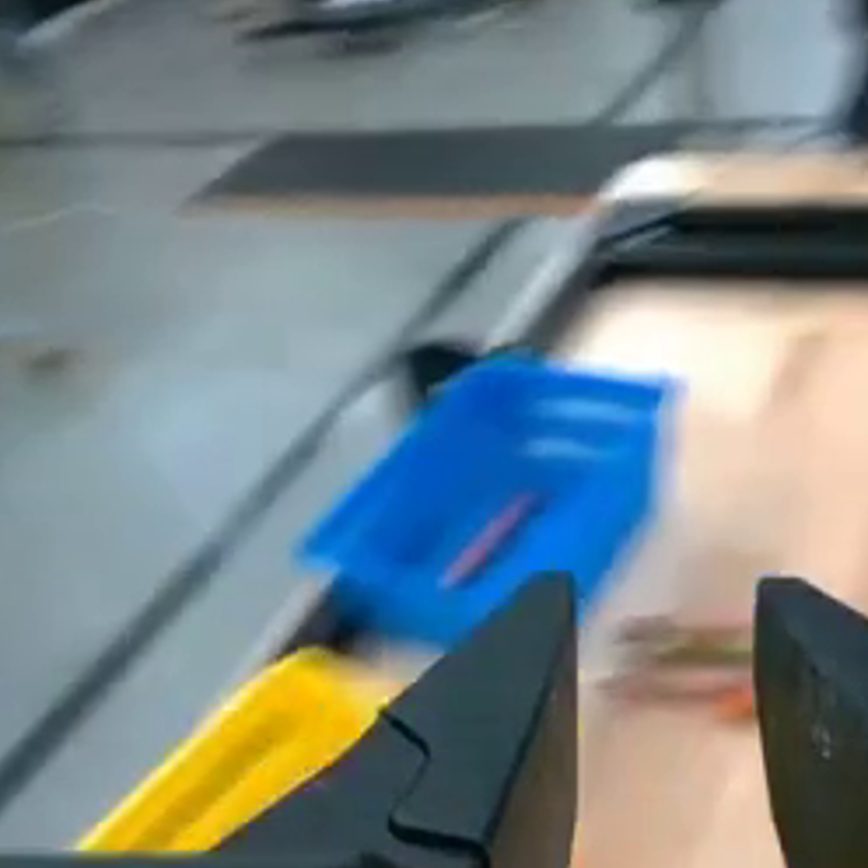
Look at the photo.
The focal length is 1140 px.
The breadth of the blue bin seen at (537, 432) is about 161 mm.
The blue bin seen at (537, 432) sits 581 mm from the camera.
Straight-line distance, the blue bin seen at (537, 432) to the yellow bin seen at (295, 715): 204 mm.
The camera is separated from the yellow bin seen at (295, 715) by 432 mm.
